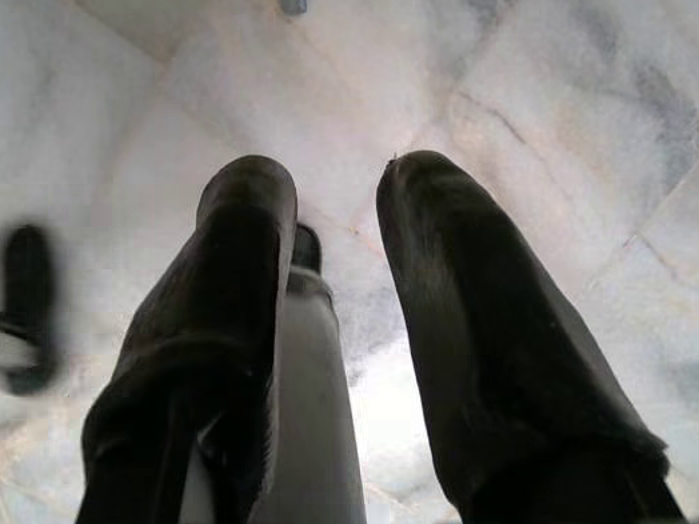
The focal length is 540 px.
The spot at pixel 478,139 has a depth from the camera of 0.552 m.
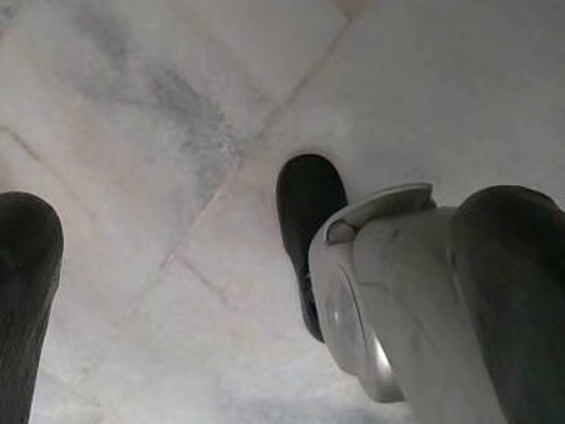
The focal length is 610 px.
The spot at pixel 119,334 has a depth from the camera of 0.583 m.
